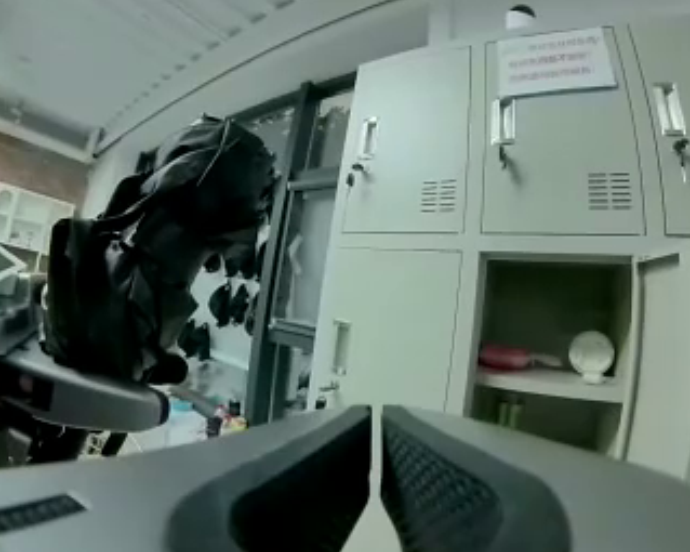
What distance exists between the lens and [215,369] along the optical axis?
2.301 m

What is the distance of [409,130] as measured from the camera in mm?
633

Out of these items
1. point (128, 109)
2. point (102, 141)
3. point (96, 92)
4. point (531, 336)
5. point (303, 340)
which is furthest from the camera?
point (102, 141)

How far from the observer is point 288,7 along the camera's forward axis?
65.34 inches

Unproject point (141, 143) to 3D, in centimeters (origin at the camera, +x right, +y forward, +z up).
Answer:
(-248.7, 346.0, 153.1)

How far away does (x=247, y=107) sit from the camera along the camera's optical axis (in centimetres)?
243.3

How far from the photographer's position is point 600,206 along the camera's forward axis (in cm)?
41.5

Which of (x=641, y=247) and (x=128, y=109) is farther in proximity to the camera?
(x=128, y=109)

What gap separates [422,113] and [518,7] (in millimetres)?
357

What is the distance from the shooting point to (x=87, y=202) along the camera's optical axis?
12.308 ft

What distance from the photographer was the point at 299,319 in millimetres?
1800

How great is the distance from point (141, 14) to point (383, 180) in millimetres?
2482

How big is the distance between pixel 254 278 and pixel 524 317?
168.2cm

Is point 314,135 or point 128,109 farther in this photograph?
point 128,109

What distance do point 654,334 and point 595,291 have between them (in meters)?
0.381

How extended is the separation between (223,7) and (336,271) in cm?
214.9

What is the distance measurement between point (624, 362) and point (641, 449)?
199mm

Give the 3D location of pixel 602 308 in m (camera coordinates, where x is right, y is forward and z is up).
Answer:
(0.613, 0.655, -0.092)

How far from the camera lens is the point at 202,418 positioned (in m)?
2.049

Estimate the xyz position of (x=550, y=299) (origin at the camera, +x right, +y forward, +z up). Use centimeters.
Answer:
(51.1, 73.1, -6.9)

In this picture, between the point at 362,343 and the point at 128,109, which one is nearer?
the point at 362,343

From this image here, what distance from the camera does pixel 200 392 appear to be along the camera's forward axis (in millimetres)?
2389

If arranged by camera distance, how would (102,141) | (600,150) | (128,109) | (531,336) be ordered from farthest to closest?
1. (102,141)
2. (128,109)
3. (531,336)
4. (600,150)
